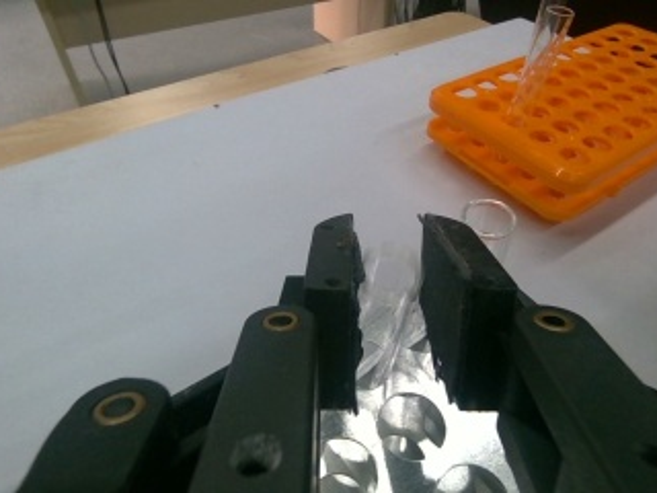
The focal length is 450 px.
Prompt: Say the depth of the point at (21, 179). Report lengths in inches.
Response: 12.3 inches

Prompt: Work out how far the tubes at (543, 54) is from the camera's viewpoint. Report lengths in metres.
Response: 0.253 metres

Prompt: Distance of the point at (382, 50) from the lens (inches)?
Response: 20.1 inches

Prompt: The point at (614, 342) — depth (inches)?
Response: 8.7 inches

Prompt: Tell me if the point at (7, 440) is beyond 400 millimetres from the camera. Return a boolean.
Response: False

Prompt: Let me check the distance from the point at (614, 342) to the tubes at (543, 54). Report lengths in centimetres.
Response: 16.5 centimetres

